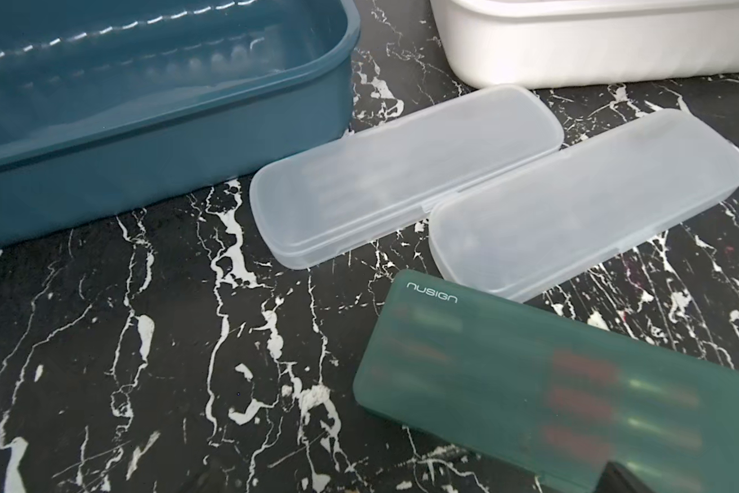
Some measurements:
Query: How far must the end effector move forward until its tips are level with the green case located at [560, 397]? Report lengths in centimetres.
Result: The forward distance from the fingertips along the gripper's pointing direction to the green case located at [560, 397] is 6.7cm.
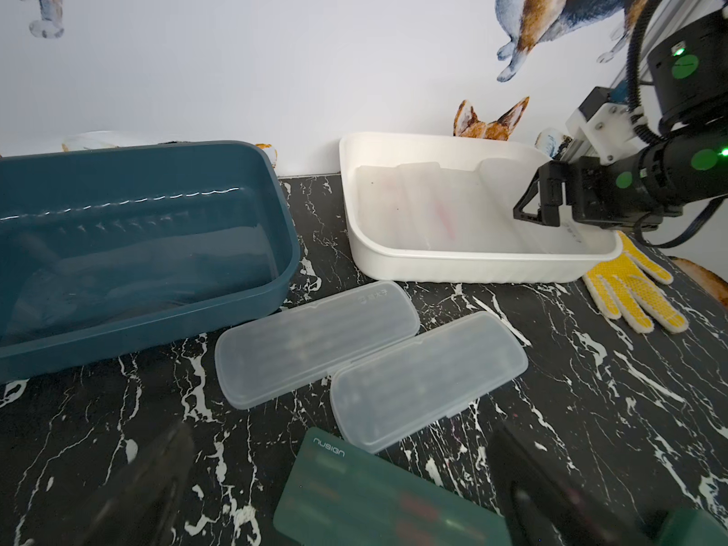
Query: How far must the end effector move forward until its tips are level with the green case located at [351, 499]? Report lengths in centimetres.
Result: The forward distance from the fingertips along the gripper's pointing direction to the green case located at [351, 499] is 6.9cm.
